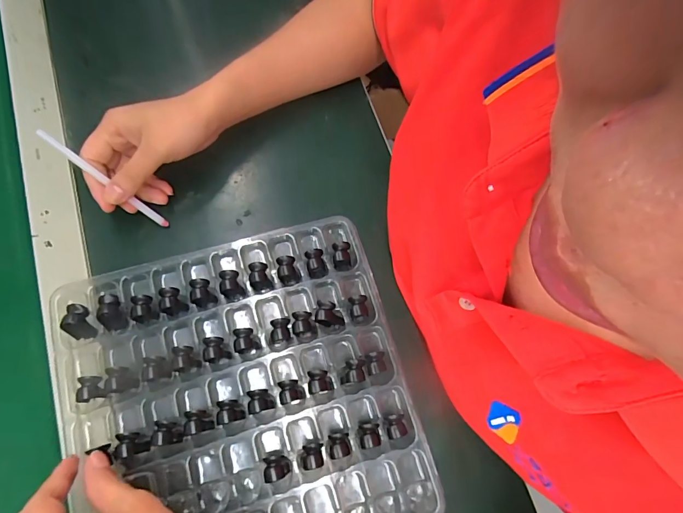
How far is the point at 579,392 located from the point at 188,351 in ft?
0.861

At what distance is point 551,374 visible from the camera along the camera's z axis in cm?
19.4

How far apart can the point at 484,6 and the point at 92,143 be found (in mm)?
306

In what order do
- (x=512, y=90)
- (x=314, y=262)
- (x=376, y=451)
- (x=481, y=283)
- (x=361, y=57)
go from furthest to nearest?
1. (x=361, y=57)
2. (x=314, y=262)
3. (x=376, y=451)
4. (x=481, y=283)
5. (x=512, y=90)

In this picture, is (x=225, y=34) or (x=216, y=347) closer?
(x=216, y=347)

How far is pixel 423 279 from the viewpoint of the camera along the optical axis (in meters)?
0.301

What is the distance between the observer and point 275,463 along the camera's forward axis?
0.291 meters

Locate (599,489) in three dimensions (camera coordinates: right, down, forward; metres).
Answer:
(0.133, 0.120, 0.204)

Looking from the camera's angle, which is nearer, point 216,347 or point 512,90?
point 512,90

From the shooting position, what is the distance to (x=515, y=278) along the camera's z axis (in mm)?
245

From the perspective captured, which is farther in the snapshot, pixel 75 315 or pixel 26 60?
pixel 26 60

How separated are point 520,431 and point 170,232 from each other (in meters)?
0.322

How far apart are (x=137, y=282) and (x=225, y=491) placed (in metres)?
0.181

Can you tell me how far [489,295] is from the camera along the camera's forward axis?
25.8 centimetres

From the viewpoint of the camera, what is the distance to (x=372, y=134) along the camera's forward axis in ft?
1.360

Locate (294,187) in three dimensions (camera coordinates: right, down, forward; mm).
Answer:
(-46, -69, 390)

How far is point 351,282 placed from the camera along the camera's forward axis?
34.6 centimetres

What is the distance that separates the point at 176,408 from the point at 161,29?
477 millimetres

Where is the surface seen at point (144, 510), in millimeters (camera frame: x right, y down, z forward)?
(-115, 148, 229)

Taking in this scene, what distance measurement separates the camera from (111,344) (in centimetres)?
31.7

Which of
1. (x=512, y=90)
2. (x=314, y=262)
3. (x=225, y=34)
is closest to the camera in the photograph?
(x=512, y=90)

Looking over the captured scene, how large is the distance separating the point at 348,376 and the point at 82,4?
0.515 m

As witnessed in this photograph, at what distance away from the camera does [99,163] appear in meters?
0.328
